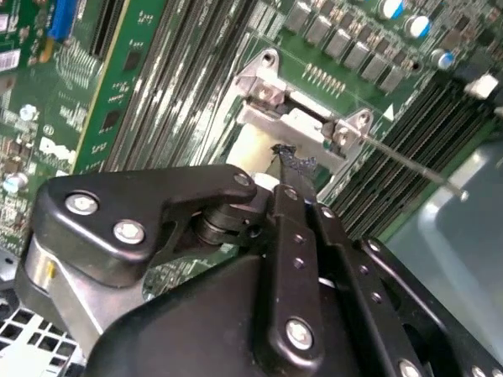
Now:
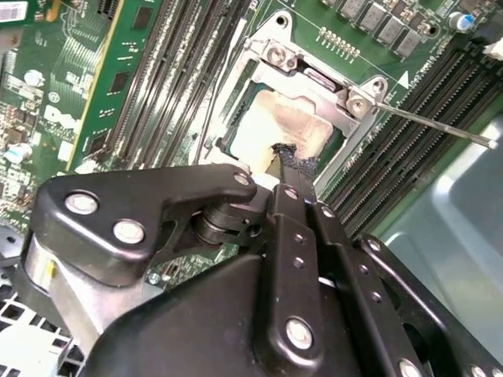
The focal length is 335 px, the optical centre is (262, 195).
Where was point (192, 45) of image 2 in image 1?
[182, 81]
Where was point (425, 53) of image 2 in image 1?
[409, 87]
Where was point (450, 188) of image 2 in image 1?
[436, 214]
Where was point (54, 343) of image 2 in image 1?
[51, 362]
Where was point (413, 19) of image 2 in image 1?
[396, 57]
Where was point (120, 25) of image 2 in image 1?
[111, 68]
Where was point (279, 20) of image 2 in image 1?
[265, 58]
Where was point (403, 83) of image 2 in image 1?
[388, 115]
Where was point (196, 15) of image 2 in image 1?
[185, 53]
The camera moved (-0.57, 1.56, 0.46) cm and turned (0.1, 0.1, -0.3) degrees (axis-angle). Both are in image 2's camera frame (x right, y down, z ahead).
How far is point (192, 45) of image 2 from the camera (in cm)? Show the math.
Same point in image 1: (182, 81)
Lens distortion: small
With the camera's turn undone = (182, 81) rotated by (-0.1, -0.1, 0.3) degrees = (182, 81)
Parallax in y = 81 - 45 = 36 px
Pixels from centre = 81 - 195 = -114 px
Depth = (focal length * move down - pixels from centre * move ahead) / parallax = (335 * 1.56 - (-114) * 0.46) / 36 = (522.6 - (-52.44)) / 36 = 575.04 / 36 = 16.0 cm
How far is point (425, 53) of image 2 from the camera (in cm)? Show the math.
Same point in image 1: (409, 87)
Lens distortion: small
With the camera's turn undone = (409, 87) rotated by (-0.1, -0.1, 0.3) degrees = (409, 88)
Parallax in y = 88 - 53 = 35 px
Pixels from centre = 88 - 195 = -107 px
Depth = (focal length * move down - pixels from centre * move ahead) / parallax = (335 * 1.56 - (-107) * 0.46) / 35 = (522.6 - (-49.22)) / 35 = 571.82 / 35 = 16.3 cm
